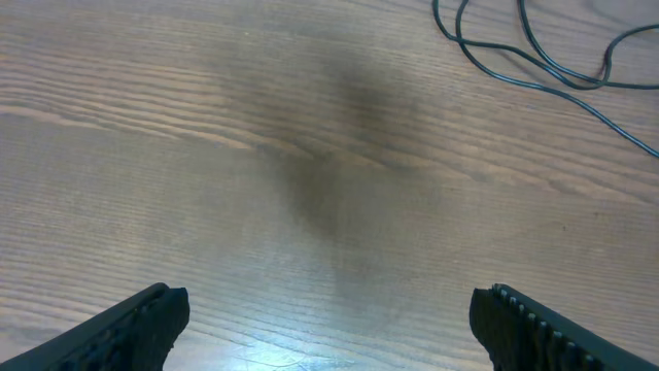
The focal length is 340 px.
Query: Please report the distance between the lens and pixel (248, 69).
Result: I'd say 36.5 centimeters.
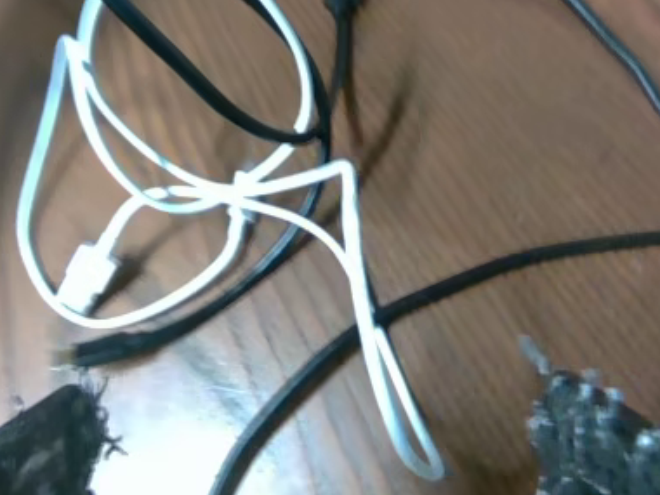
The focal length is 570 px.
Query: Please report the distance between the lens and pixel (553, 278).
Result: I'd say 18.2 centimeters.
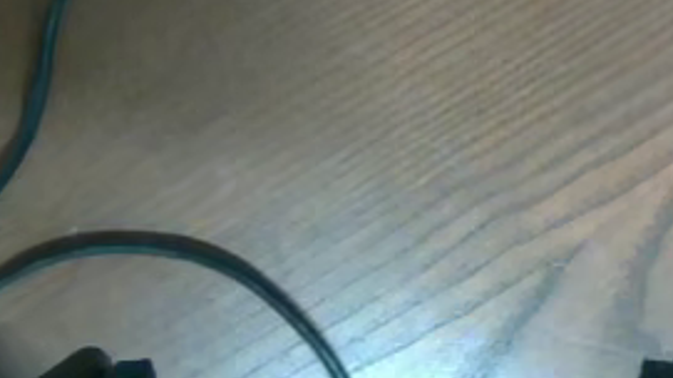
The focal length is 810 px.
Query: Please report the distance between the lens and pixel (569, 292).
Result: I'd say 28.5 centimeters.
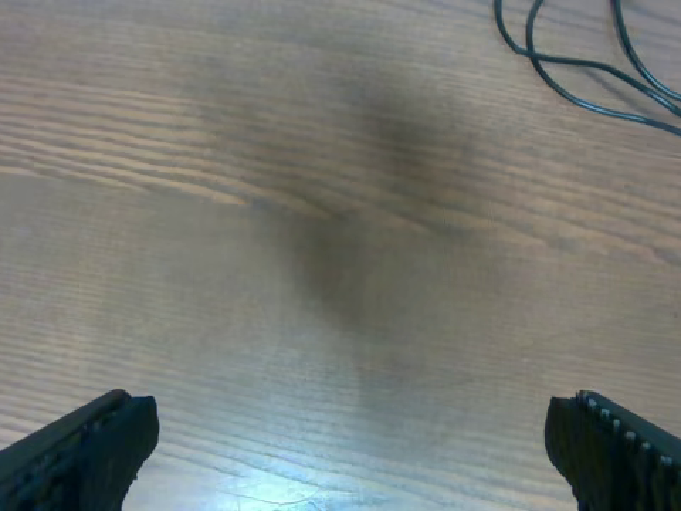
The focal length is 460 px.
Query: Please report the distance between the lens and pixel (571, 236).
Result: I'd say 33.7 centimeters.
